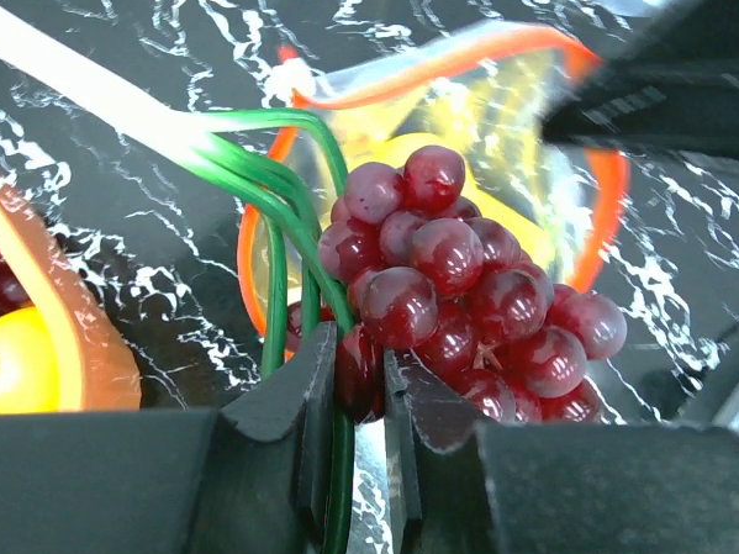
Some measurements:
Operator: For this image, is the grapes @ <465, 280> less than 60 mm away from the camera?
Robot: no
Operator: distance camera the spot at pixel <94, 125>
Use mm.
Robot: In camera coordinates, the spot at pixel <94, 125> has a depth of 392 mm.
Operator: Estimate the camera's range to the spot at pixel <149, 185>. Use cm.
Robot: From the lens, the spot at pixel <149, 185> is about 38.7 cm away.
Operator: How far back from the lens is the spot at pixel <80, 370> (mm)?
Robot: In this image, the depth of the spot at pixel <80, 370> is roughly 195 mm.
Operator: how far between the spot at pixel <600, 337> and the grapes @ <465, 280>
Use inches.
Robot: The spot at pixel <600, 337> and the grapes @ <465, 280> sit about 1.8 in from each other.
